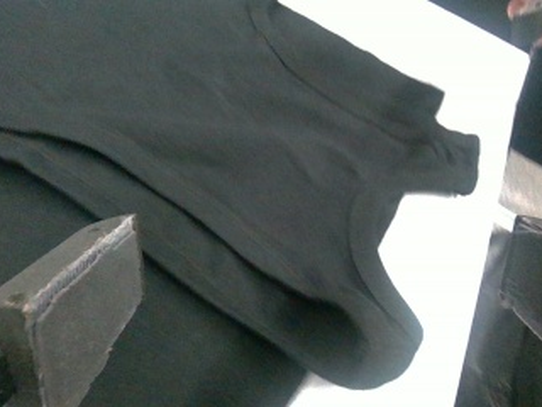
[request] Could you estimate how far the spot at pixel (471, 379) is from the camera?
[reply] Close to 26.0 cm.
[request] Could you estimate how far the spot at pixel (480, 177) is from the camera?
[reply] Close to 27.7 cm.
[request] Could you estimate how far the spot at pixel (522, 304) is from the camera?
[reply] Close to 7.9 cm.
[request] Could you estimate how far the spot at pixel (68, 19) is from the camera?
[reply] Close to 26.6 cm.
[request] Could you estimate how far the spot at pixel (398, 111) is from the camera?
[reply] Close to 29.4 cm.
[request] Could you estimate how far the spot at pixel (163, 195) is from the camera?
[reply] Close to 19.1 cm.
